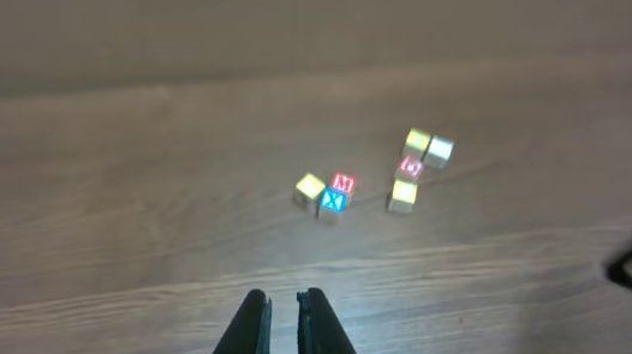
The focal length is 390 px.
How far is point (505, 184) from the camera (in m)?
0.576
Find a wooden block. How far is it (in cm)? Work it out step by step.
Location: (404, 189)
Endpoints: (399, 211), (406, 181)
Size in the image = √((406 - 399)² + (211 - 181)²) = 31 px
True size ≈ 4.3 cm
Distance = focal length × true size / size in the image = 390 × 4.3 / 31 = 54.1 cm
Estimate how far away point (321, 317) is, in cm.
7.7
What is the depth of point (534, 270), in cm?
49.4
